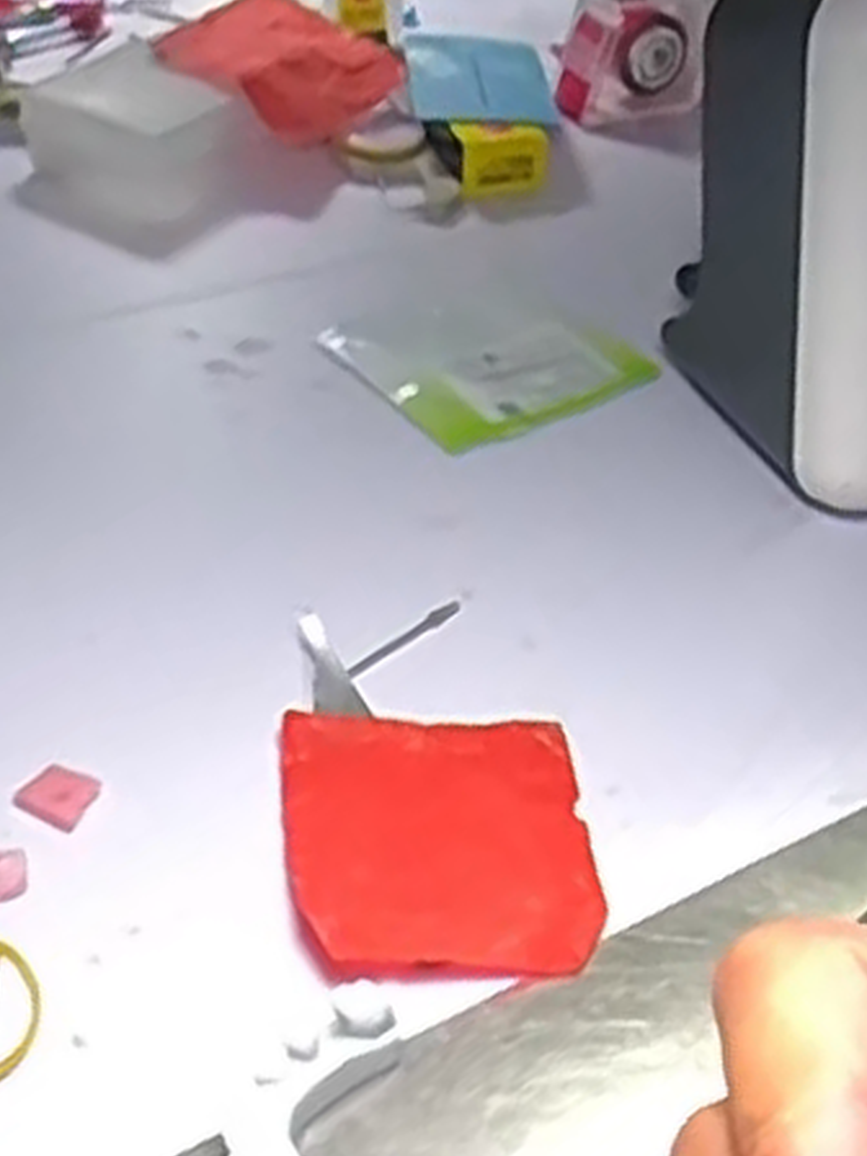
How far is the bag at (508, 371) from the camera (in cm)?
53.3
